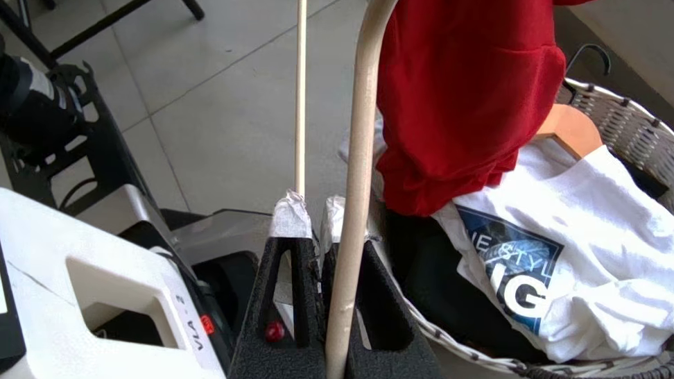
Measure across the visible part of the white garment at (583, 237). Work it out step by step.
True size ≈ 23.9 cm
Endpoints: (565, 360), (597, 149)
Size in the image = √((597 - 565)² + (360 - 149)²) = 213 px
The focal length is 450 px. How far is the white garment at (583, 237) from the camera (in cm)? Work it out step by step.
Depth = focal length × true size / size in the image = 450 × 23.9 / 213 = 50.5 cm
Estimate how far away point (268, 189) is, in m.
1.02
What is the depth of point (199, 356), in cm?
41.6
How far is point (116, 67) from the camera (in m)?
1.28
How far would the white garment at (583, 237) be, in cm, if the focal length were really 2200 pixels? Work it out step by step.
Depth = focal length × true size / size in the image = 2200 × 23.9 / 213 = 246.9 cm
